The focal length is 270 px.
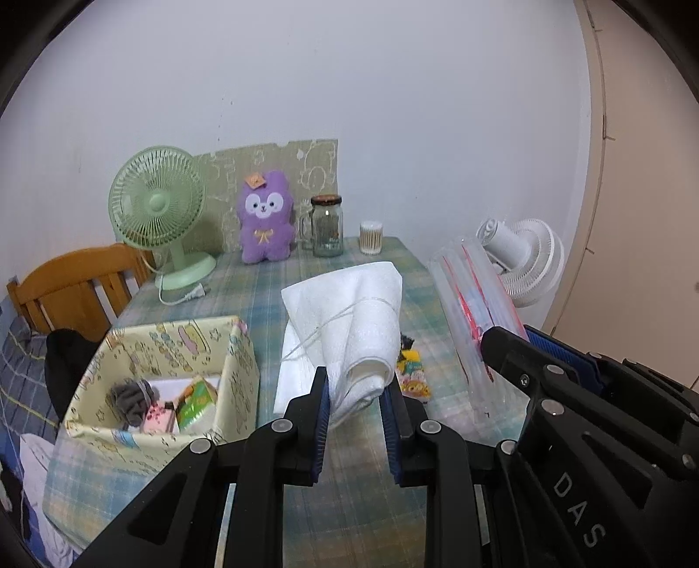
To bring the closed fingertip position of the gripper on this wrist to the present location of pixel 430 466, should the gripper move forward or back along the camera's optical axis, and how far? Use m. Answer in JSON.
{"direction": "back", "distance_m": 0.066}

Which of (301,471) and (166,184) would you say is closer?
(301,471)

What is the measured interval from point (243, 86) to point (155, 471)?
75.4 cm

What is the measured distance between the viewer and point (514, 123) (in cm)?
61.3

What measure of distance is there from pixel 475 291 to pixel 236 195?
66.2cm

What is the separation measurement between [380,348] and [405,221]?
72.5 cm

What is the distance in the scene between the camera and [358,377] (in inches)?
3.70

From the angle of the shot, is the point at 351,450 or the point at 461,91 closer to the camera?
the point at 351,450

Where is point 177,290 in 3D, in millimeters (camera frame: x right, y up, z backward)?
(-396, 34, -515)

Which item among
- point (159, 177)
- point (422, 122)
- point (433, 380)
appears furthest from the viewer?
point (422, 122)

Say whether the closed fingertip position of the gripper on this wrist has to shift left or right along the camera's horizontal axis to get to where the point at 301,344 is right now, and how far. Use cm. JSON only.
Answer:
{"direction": "left", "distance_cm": 2.8}

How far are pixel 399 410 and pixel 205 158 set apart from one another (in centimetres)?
71.8

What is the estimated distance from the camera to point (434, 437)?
0.070 metres

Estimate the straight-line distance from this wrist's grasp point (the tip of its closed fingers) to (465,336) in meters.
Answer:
0.066

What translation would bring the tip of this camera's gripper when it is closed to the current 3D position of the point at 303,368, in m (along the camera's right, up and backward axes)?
(-0.027, 0.000, -0.014)

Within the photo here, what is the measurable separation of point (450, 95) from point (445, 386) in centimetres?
75.3

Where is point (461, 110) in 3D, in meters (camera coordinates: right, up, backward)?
(0.318, 0.569, -0.581)

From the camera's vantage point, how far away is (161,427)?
228 millimetres

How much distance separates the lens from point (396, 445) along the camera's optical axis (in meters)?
0.073

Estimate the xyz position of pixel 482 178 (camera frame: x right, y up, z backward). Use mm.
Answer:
(416, 405, -717)

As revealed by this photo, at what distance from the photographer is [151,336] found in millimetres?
258

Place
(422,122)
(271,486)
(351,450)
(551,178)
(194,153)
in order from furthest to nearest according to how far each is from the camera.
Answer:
(551,178)
(422,122)
(194,153)
(351,450)
(271,486)

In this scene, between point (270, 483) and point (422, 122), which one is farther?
point (422, 122)

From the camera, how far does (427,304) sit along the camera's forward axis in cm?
47.1

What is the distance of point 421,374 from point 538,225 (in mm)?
670

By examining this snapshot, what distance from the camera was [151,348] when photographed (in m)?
0.264

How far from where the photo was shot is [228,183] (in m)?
0.587
